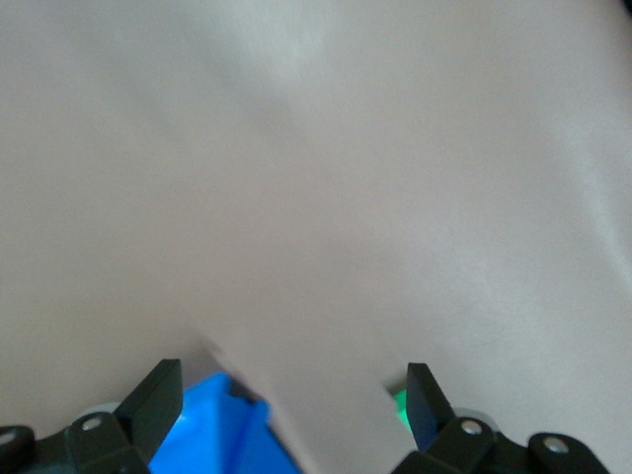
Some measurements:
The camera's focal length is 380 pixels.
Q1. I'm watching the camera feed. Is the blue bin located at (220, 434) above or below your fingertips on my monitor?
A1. Below.

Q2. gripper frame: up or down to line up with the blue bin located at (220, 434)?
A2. Down.

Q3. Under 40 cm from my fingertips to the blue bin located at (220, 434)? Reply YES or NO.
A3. YES.

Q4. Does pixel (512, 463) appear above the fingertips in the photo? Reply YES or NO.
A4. NO.

